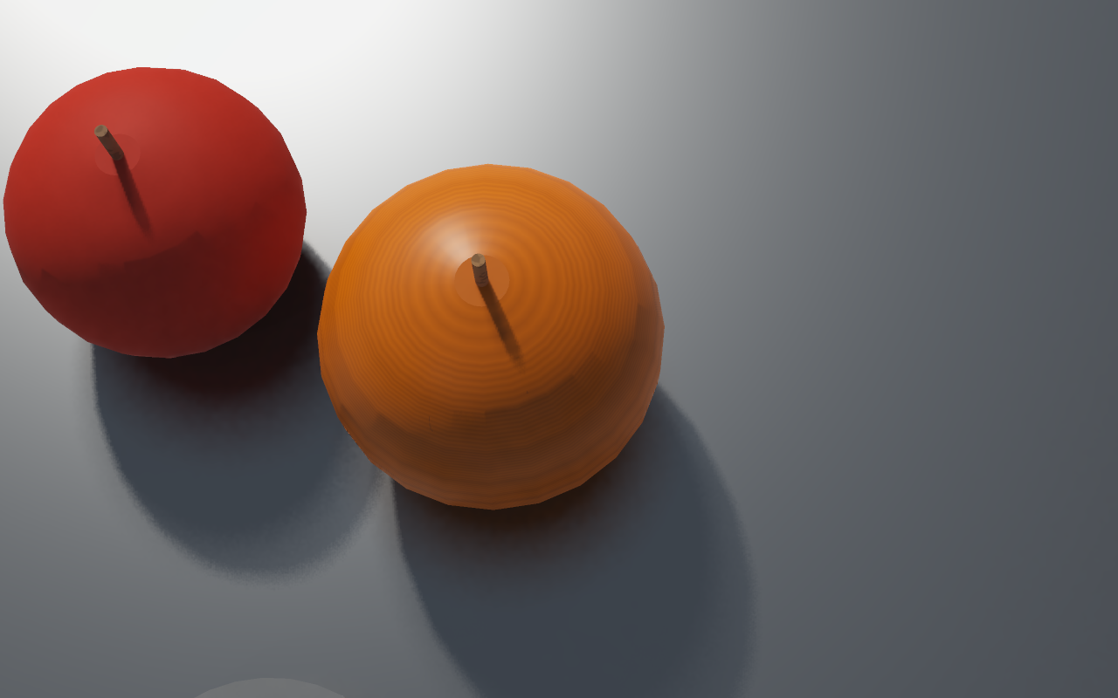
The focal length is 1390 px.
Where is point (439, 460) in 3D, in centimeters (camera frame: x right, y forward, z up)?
(-2.2, 26.2, -2.1)

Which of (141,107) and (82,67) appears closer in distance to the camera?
(141,107)

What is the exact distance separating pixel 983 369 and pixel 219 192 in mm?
173

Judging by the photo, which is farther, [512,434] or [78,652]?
[78,652]

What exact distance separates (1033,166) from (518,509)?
14.8cm

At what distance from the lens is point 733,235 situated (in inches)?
12.92

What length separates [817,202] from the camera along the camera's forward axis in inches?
13.01

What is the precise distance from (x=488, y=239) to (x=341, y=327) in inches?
1.32

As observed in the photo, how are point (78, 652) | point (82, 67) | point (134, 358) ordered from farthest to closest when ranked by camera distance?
1. point (82, 67)
2. point (134, 358)
3. point (78, 652)

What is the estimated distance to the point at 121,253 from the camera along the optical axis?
27.2 cm

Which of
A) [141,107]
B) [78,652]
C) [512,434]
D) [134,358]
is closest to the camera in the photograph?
[512,434]

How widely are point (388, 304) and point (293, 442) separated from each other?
0.069m

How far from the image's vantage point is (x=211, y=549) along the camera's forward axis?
1.005 feet

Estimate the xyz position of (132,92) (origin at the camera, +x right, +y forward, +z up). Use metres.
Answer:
(-0.086, 0.280, 0.052)

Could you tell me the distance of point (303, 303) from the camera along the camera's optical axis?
0.324 metres

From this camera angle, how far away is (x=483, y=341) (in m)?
0.253

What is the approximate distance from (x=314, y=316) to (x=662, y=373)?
8.2 centimetres

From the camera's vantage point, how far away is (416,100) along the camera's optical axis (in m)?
0.340

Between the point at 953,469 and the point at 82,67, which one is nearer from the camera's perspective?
the point at 953,469

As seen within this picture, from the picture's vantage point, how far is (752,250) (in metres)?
0.327

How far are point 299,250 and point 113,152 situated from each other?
4.7cm

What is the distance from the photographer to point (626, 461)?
12.26 inches

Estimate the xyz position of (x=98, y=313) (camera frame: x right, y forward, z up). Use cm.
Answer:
(-9.2, 27.9, 0.7)
